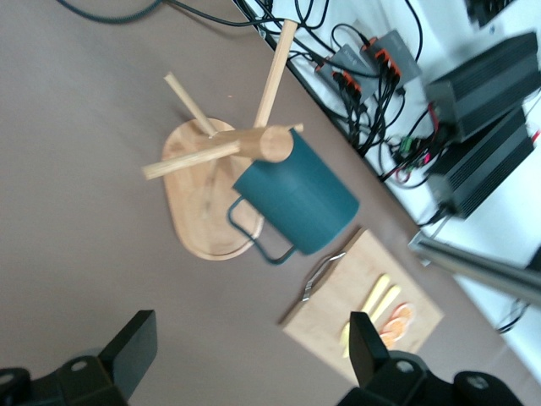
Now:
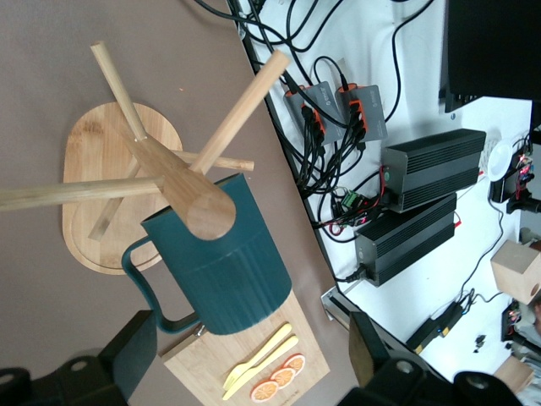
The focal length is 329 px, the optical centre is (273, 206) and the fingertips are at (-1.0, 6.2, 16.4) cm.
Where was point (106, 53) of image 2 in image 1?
[175, 79]
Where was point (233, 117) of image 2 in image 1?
[271, 79]
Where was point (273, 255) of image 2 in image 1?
[336, 182]
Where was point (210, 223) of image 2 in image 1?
[277, 148]
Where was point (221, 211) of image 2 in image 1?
[282, 139]
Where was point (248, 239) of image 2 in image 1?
[312, 171]
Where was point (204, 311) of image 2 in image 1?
[296, 236]
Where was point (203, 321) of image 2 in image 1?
[297, 246]
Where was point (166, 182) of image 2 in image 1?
[241, 141]
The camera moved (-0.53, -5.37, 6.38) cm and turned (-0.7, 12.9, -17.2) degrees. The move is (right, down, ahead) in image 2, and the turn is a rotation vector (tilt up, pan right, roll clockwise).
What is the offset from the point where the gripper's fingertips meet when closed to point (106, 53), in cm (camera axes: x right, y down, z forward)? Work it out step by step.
Match in image 1: (175, 79)
Lens distortion: small
With the camera's turn undone = (175, 79) rotated by (0.7, -12.9, 17.2) degrees = (136, 26)
Parallax in x = 136 − 106 = 30 px
Pixels from centre = 136 − 273 = -137 px
Depth = (focal length × move right − pixels from centre × move ahead) / parallax = (329 × (-0.53) − (-137) × 6.38) / 30 = (-174.37 − (-874.06)) / 30 = 699.69 / 30 = 23.3 cm
Right of the camera ≈ -11.9 cm
Down from the camera ≈ -11.0 cm
Offset = (right, down, depth) − fingertips = (-11.9, -11.0, 23.3) − (-1.0, 6.2, 16.4) = (-10.9, -17.2, 6.9) cm
Between the fingers? no
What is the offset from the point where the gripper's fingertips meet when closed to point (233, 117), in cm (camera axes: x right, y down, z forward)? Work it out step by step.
Match in image 1: (271, 79)
Lens distortion: small
With the camera's turn undone = (271, 79) rotated by (0.7, -12.9, 17.2) degrees = (236, 67)
Parallax in y = 67 − 117 = -50 px
Pixels from centre = 67 − 206 = -139 px
Depth = (focal length × move down − pixels from centre × move ahead) / parallax = (329 × (-5.37) − (-139) × 6.38) / (-50) = (-1766.73 − (-886.82)) / (-50) = -879.91 / (-50) = 17.6 cm
Right of the camera = (x − centre x) × depth / focal length = (233 − 273) × 17.6 / 329 = -2.1 cm
Down from the camera = (y − centre y) × depth / focal length = (117 − 206) × 17.6 / 329 = -4.8 cm
Offset = (right, down, depth) − fingertips = (-2.1, -4.8, 17.6) − (-1.0, 6.2, 16.4) = (-1.1, -11.0, 1.2) cm
Between the fingers? no
